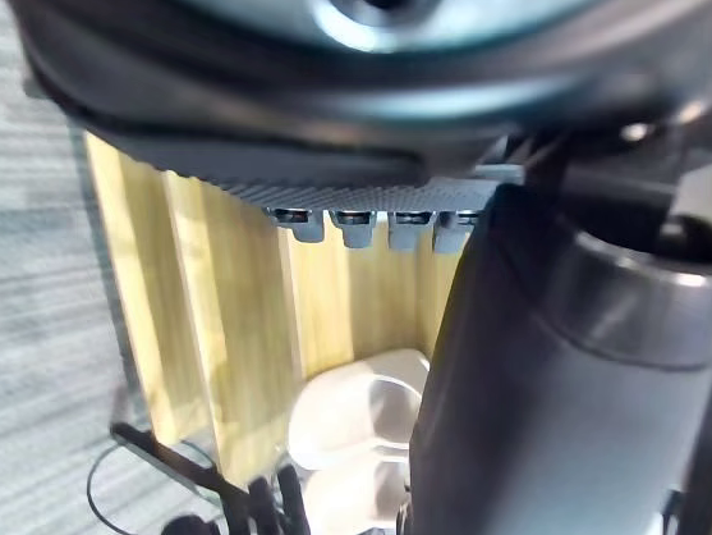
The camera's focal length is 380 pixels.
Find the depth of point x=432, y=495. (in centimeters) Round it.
approx. 7 cm

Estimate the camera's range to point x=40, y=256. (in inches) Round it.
approx. 22 in

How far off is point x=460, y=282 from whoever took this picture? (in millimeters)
approx. 64 mm

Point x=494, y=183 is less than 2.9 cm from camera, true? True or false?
false

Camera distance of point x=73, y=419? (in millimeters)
approx. 607 mm

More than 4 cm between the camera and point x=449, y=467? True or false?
true

